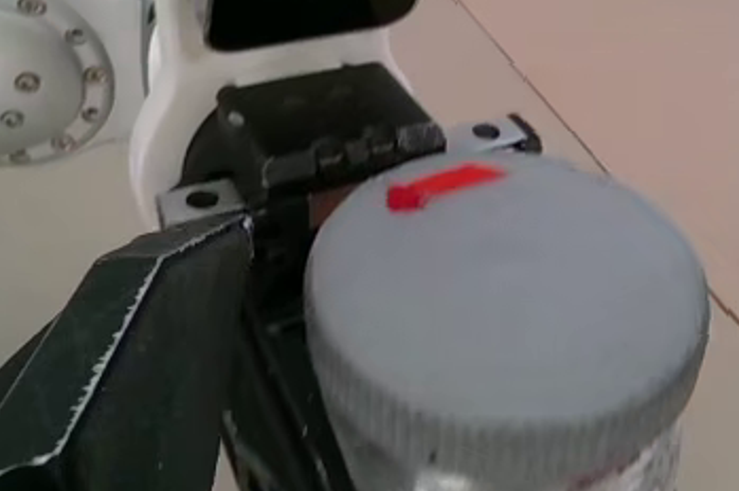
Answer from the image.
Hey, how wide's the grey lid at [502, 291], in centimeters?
Somewhere near 4.7 cm.
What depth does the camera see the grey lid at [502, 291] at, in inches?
Estimated at 3.8 in.
